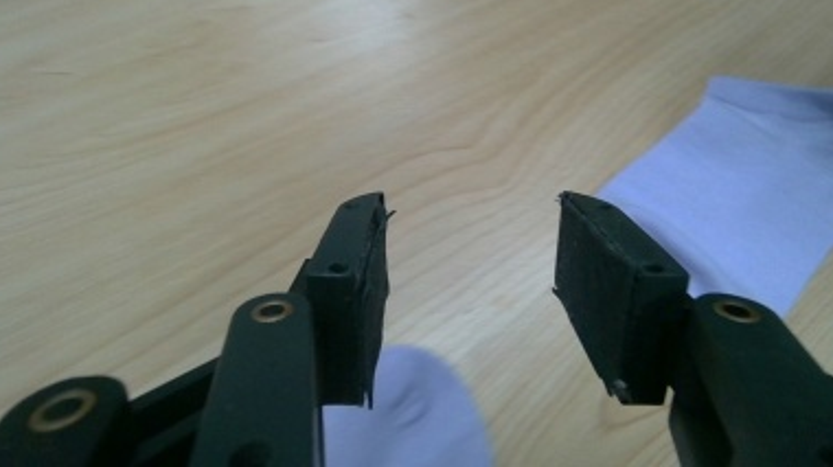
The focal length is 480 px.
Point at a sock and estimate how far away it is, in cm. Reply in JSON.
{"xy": [752, 187], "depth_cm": 21.5}
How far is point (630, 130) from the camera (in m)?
0.23
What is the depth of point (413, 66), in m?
0.25
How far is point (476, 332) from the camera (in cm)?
17.6
